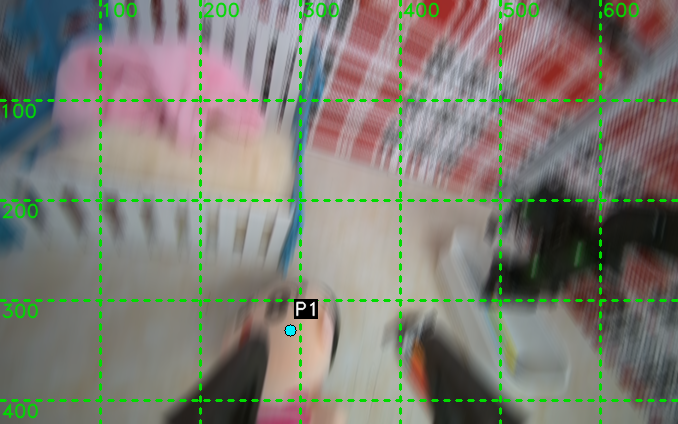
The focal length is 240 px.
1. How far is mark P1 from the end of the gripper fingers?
about 12.8 cm
